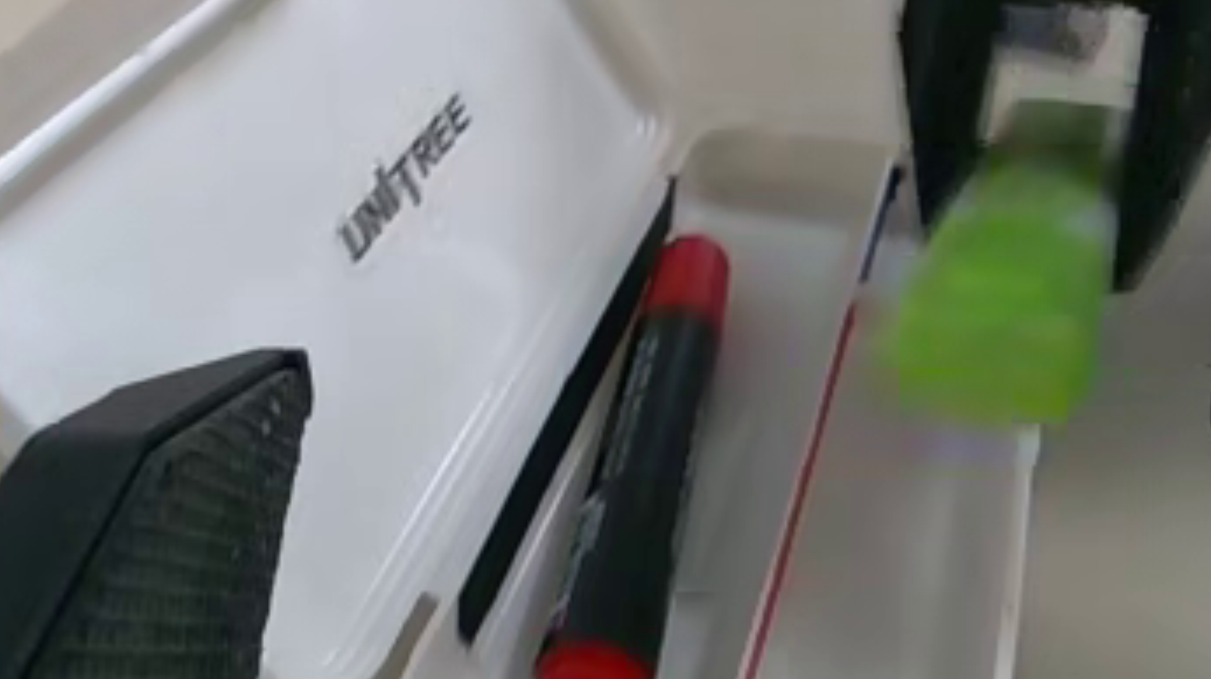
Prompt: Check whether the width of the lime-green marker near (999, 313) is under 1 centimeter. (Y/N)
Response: N

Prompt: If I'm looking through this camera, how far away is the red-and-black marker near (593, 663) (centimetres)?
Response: approximately 20.5 centimeters

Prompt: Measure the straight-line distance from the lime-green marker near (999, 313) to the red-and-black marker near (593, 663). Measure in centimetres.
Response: approximately 8.0 centimeters

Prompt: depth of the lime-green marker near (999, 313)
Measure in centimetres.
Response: approximately 20.6 centimeters

